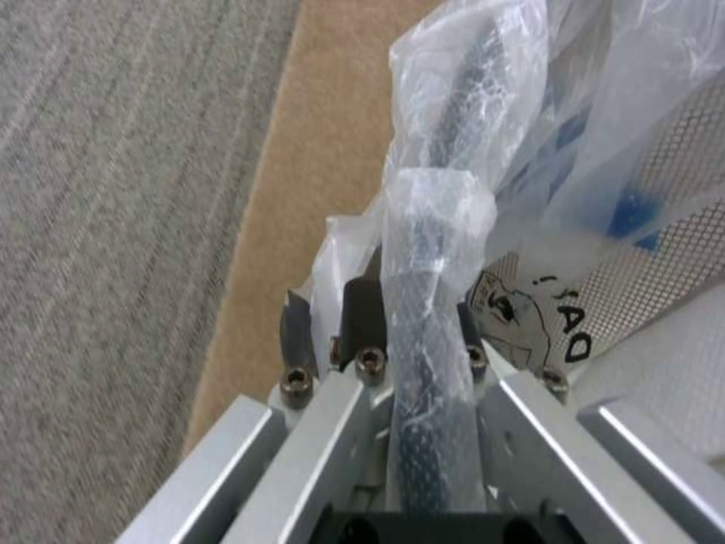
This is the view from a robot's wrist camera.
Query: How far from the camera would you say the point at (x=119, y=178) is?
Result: Approximately 0.399 m.
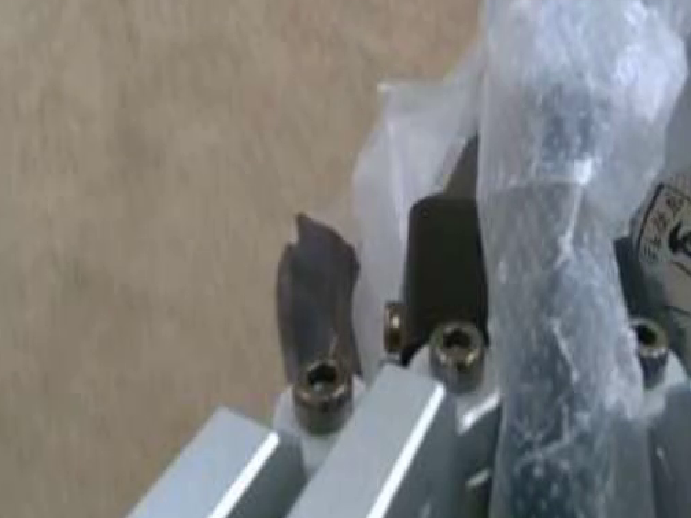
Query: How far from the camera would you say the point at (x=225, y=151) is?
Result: Approximately 0.489 m.
